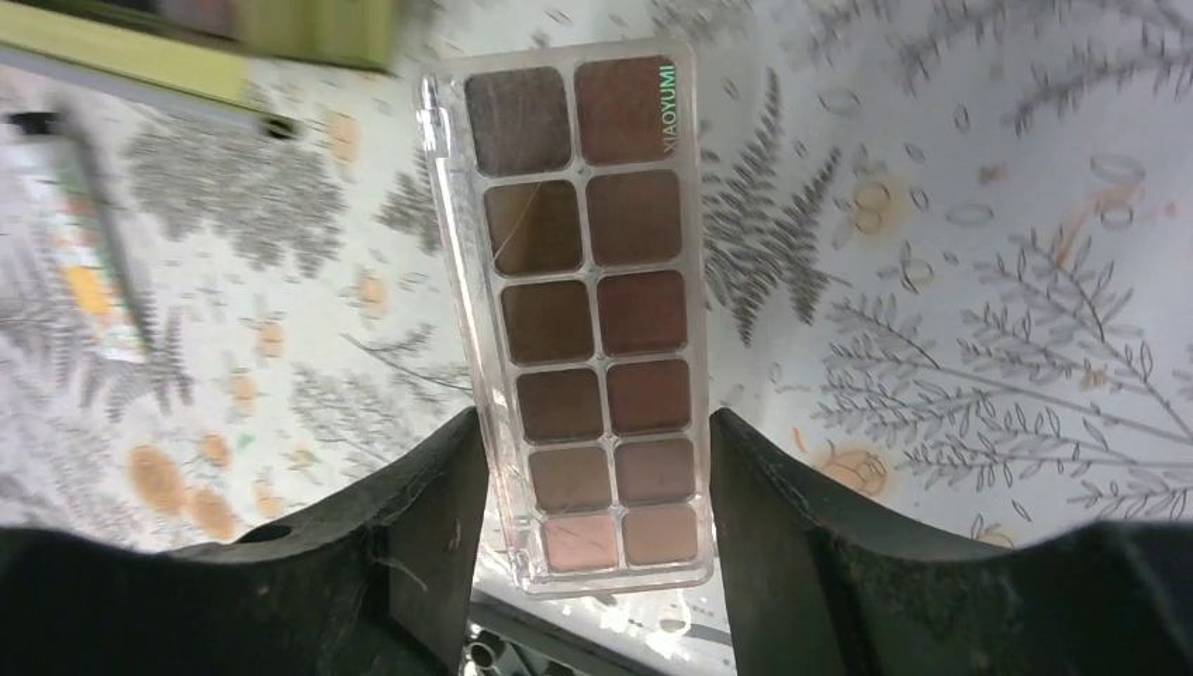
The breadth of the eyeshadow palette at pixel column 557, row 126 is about 5 cm.
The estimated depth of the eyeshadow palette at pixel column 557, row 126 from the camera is 11 cm.
